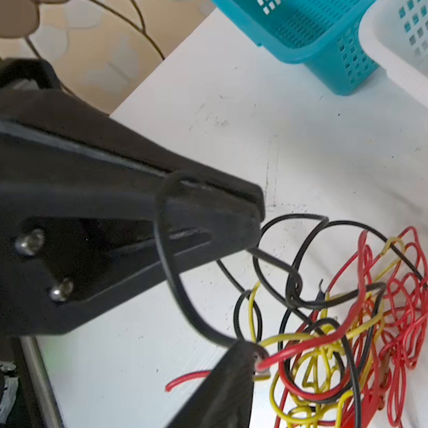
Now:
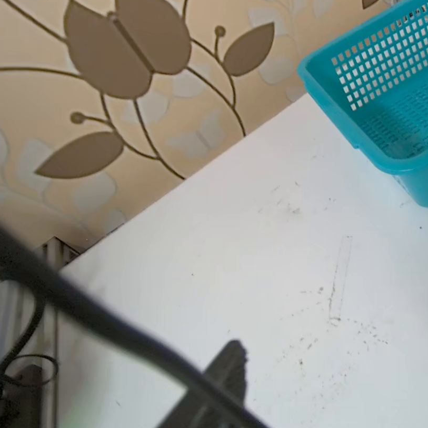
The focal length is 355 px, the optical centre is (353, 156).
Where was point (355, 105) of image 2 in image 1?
[267, 8]
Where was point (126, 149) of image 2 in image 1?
hidden
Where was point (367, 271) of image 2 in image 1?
[294, 161]
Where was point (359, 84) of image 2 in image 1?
out of view
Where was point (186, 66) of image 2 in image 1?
out of view
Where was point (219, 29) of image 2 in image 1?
out of view
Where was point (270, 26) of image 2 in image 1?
out of view
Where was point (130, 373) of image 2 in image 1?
hidden
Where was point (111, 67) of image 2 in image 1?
out of view
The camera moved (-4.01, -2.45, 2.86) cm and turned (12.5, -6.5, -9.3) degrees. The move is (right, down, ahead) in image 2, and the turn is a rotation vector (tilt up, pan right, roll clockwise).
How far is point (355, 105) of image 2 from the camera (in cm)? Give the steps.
Same point in image 1: (267, 8)
Lens distortion: small, but non-square pixels can throw off triangulation
Depth by eye ≈ 50.8 cm
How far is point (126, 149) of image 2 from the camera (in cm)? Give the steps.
Same point in image 1: hidden, so can't triangulate
Depth by eye ≈ 55.2 cm
